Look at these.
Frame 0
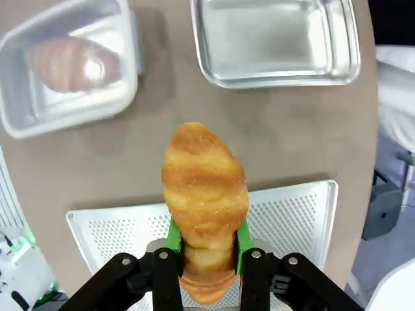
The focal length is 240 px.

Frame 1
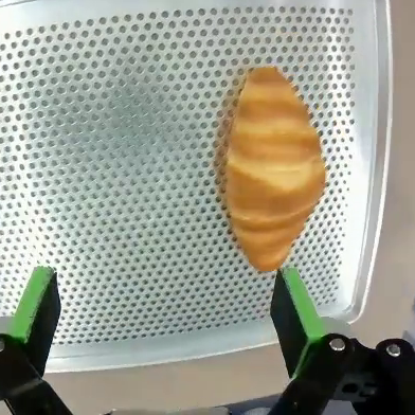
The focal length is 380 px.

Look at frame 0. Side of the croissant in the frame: left.
